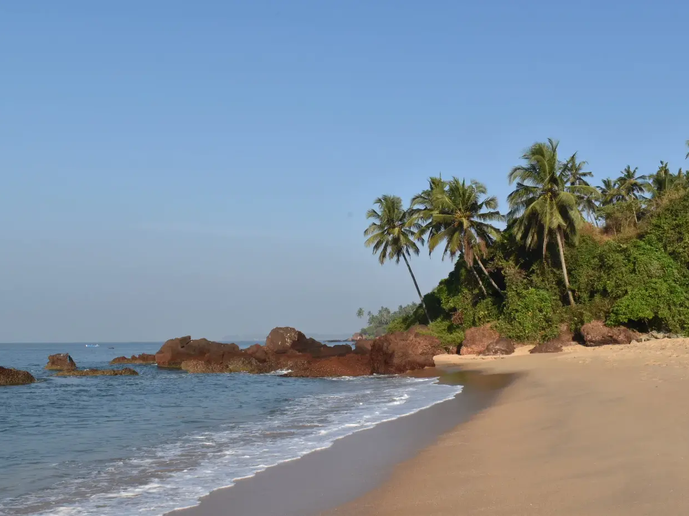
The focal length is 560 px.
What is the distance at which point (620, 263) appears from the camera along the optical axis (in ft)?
95.6

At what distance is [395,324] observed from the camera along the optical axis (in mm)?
50043

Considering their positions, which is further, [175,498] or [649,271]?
[649,271]

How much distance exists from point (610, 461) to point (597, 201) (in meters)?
53.6

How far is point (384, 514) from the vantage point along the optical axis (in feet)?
20.0

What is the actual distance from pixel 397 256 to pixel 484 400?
28.4m

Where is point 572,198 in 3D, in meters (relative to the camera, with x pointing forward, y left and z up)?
(29.39, -11.95, 3.10)

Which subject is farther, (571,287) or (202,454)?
(571,287)

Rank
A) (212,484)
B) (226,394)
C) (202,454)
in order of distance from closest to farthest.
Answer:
(212,484) < (202,454) < (226,394)

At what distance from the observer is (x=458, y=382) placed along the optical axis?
20726 millimetres

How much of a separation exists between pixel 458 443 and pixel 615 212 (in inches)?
1255

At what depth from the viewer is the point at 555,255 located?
33.0 metres

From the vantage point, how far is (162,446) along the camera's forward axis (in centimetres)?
1138

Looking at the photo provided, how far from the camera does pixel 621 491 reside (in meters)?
5.82

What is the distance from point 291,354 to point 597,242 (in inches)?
814

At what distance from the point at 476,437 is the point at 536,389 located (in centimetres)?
637

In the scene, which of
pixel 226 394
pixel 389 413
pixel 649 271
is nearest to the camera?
pixel 389 413

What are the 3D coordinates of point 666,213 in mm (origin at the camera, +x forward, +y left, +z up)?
(29436, -16890, 2320)

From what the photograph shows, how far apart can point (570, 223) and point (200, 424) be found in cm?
2390

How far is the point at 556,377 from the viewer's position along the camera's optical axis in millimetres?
17686

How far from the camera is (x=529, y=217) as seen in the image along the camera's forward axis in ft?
103

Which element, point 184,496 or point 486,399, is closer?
point 184,496

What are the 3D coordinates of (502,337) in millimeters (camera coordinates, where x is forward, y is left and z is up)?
(31456, -8884, -4456)
